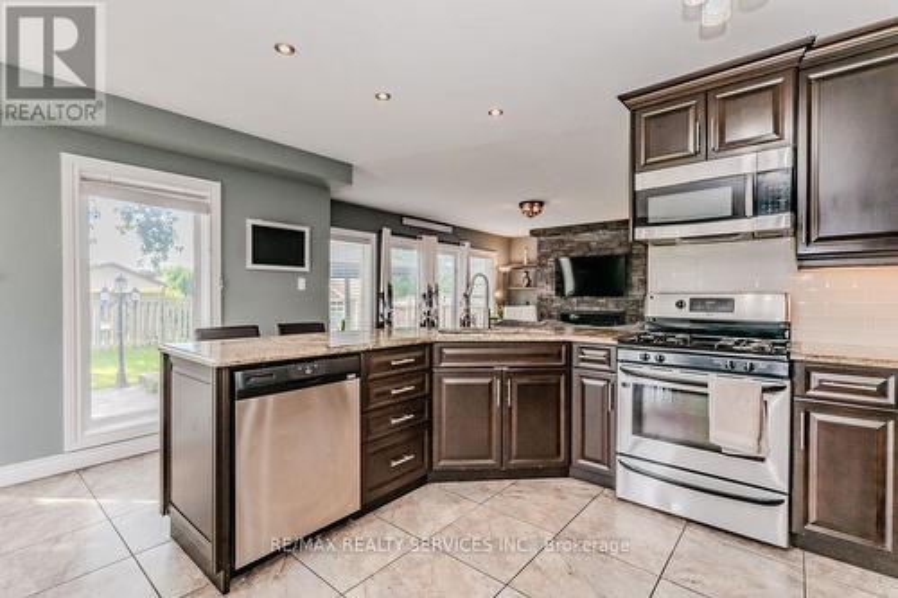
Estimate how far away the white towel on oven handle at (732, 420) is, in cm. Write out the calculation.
Opposite edges: (736, 377), (736, 455)
Real size ≈ 37.6 cm
Size in pixels = 455 - 377 = 78 px
Focal length ≈ 430 px
Distance from the camera = focal length × real size / size in pixels = 430 × 37.6 / 78 = 207.3 cm
